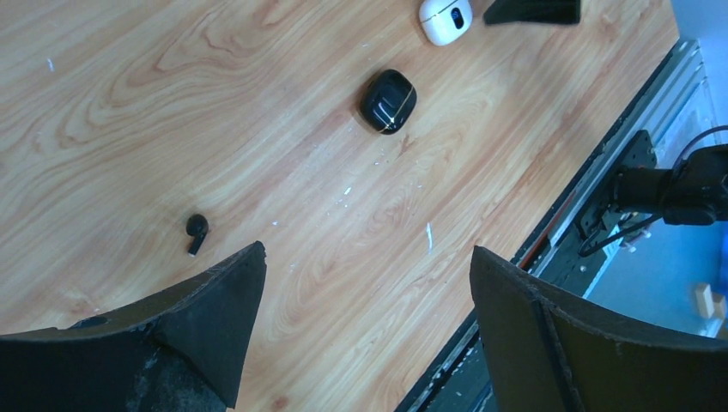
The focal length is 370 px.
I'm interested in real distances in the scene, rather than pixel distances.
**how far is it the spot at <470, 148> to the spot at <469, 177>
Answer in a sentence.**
As the crow flies, the spot at <470, 148> to the spot at <469, 177> is 31 mm.

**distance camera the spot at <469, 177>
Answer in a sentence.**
The spot at <469, 177> has a depth from the camera of 402 mm.

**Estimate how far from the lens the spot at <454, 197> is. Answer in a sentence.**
The range from the camera to the spot at <454, 197> is 396 mm.

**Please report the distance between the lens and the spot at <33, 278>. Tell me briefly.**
The spot at <33, 278> sits 235 mm from the camera.

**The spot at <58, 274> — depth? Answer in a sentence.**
Seen from the camera, the spot at <58, 274> lies at a depth of 241 mm.

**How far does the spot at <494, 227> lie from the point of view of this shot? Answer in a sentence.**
In this image, the depth of the spot at <494, 227> is roughly 430 mm.

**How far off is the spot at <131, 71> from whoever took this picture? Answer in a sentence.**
Along the camera's viewing axis, the spot at <131, 71> is 246 mm out.

